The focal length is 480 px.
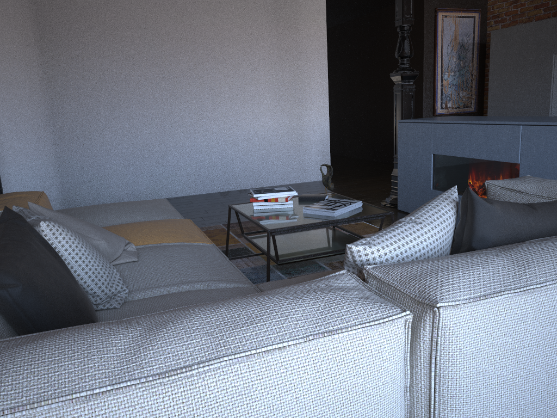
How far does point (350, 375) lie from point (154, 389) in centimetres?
33

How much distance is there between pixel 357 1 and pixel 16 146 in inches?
192

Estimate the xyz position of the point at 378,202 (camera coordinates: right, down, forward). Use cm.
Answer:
(102, -10, 494)

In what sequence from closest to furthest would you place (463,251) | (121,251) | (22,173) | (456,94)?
(463,251)
(121,251)
(22,173)
(456,94)

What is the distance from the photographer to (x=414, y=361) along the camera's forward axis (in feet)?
3.12

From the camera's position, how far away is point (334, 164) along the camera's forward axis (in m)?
8.14

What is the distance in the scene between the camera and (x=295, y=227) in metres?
2.51

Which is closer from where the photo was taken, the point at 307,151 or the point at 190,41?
the point at 190,41

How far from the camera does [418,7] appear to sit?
22.2ft

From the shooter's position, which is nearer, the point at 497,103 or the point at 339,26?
the point at 497,103

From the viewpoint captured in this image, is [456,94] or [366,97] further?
[366,97]

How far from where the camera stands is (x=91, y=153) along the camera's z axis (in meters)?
5.46

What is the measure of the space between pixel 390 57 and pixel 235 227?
15.4ft

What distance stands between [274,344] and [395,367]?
0.24 m

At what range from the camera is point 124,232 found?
2532 mm

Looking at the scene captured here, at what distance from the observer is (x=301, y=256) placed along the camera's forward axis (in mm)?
2613

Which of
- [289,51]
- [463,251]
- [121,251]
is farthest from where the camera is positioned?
[289,51]

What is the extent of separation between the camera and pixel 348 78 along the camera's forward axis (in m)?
8.79

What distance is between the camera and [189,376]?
758 millimetres

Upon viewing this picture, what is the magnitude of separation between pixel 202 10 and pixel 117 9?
94 cm

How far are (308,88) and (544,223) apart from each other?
203 inches

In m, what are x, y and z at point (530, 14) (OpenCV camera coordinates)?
(3.32, -2.61, 6.37)

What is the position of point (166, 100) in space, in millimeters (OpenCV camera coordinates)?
(-1314, -1300, 5643)
